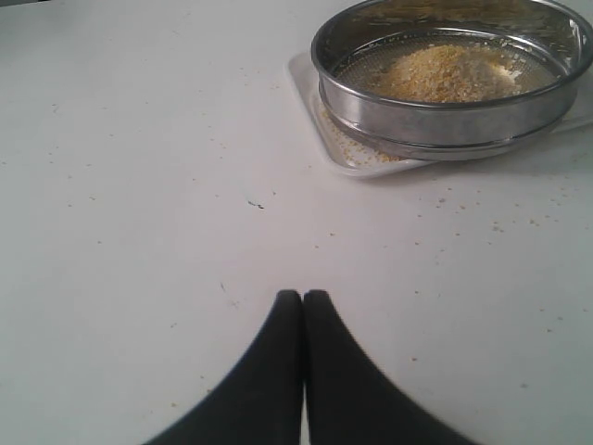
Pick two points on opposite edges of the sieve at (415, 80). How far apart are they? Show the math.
True size ~ 16.8 cm
Edges: (320, 80), (577, 80)
Size in pixels = 577 - 320 = 257 px
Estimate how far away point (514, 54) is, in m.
0.41
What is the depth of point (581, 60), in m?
0.32
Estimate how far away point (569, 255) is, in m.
0.27
